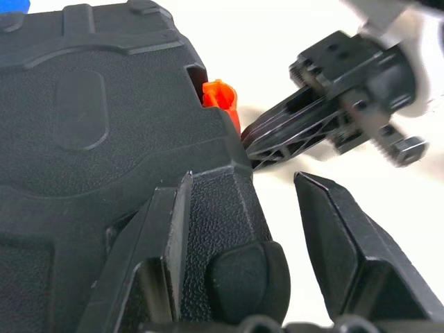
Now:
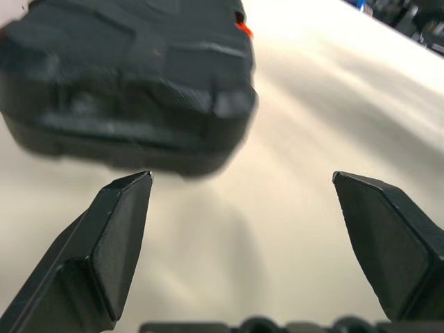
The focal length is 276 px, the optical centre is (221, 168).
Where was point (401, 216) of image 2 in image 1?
on the gripper
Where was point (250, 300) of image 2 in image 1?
out of view
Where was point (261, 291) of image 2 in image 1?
out of view
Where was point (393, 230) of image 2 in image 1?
on the gripper
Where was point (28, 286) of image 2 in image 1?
on the gripper
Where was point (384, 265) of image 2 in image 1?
on the gripper
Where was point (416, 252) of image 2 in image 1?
on the gripper
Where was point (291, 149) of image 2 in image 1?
hidden
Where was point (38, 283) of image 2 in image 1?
on the gripper
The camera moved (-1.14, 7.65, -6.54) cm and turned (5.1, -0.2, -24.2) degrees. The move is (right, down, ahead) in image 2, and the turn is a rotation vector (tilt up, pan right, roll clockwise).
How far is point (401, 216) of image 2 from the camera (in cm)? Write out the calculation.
Same point in image 1: it moves with the camera, so can't triangulate
Depth by eye ≈ 6.8 cm
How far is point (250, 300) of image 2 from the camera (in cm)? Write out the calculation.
Same point in image 1: out of view, so can't triangulate
Depth by eye ≈ 11.8 cm
